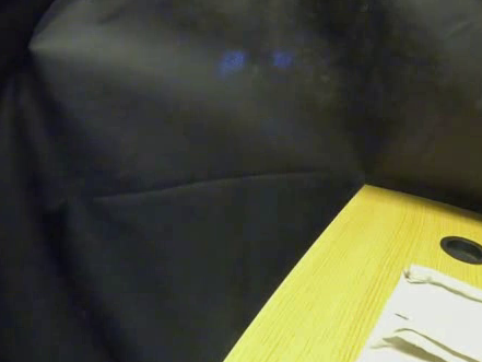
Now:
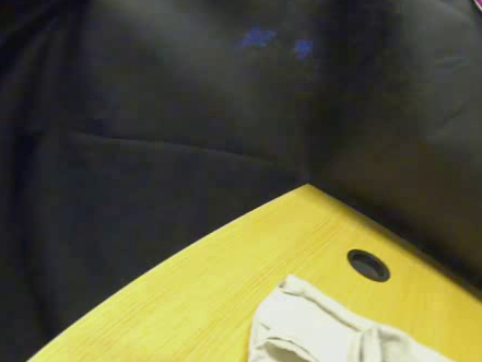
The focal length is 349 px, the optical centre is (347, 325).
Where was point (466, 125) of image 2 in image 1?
out of view
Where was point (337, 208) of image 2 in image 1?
[406, 201]
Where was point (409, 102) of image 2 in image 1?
[440, 76]
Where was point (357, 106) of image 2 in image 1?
[390, 93]
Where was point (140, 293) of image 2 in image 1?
[261, 344]
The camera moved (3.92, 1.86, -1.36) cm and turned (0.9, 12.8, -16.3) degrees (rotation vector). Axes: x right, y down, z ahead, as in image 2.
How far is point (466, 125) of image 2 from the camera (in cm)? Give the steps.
In image 1: out of view, so can't triangulate
Estimated depth ≈ 26.8 cm
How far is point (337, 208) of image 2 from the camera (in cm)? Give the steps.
In image 1: (406, 201)
Lens distortion: too large to triangulate
Estimated depth ≈ 39.5 cm
